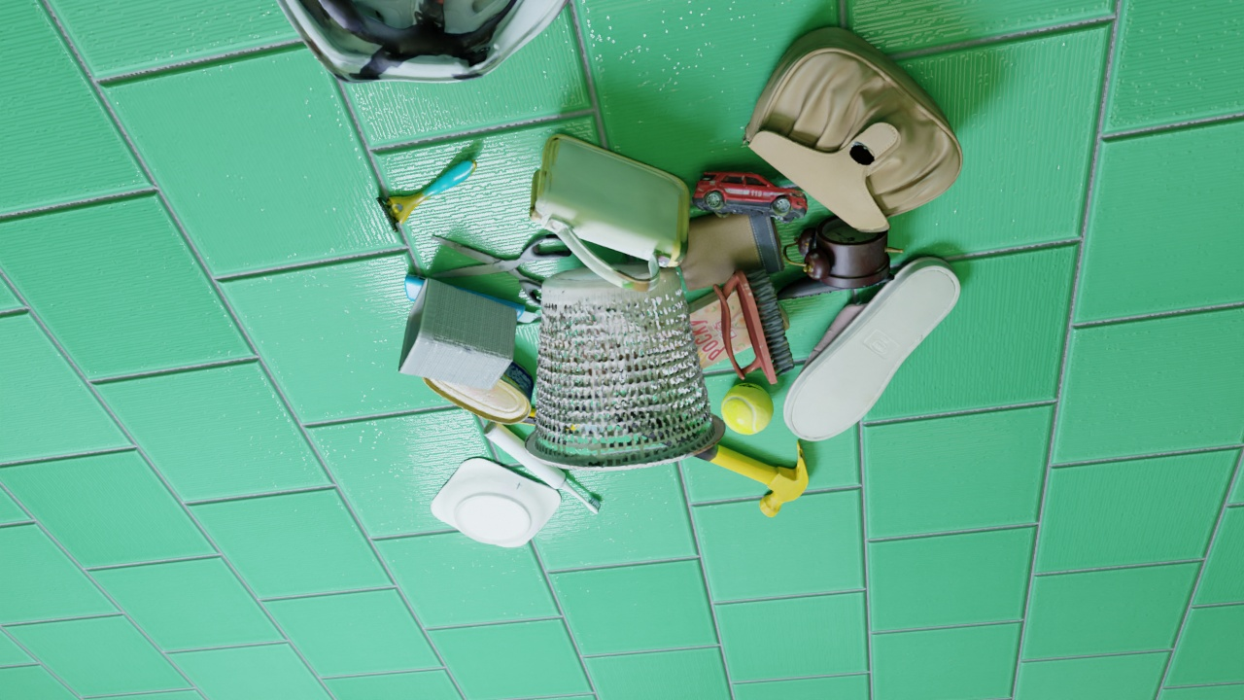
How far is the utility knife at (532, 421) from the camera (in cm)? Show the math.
Opposite edges: (479, 416), (580, 425)
Real span across the line of sight ≈ 13.6 cm
Span in pixels = sqrt((580 - 479)^2 + (425 - 416)^2) = 101 px
Focal length ≈ 890 px
Distance = focal length * real span / span in pixels = 890 * 13.6 / 101 = 119.8 cm
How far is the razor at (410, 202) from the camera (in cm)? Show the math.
Opposite edges: (385, 213), (476, 166)
Real span across the line of sight ≈ 11.1 cm
Span in pixels = sqrt((476 - 385)^2 + (213 - 166)^2) = 102 px
Distance = focal length * real span / span in pixels = 890 * 11.1 / 102 = 96.9 cm
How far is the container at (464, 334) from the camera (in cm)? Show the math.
Opposite edges: (407, 323), (514, 346)
Real span across the line of sight ≈ 12.8 cm
Span in pixels = sqrt((514 - 407)^2 + (346 - 323)^2) = 109 px
Distance = focal length * real span / span in pixels = 890 * 12.8 / 109 = 104.5 cm
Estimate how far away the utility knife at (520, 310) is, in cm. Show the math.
Opposite edges: (404, 285), (537, 319)
Real span across the line of sight ≈ 16.4 cm
Span in pixels = sqrt((537 - 404)^2 + (319 - 285)^2) = 137 px
Distance = focal length * real span / span in pixels = 890 * 16.4 / 137 = 106.5 cm
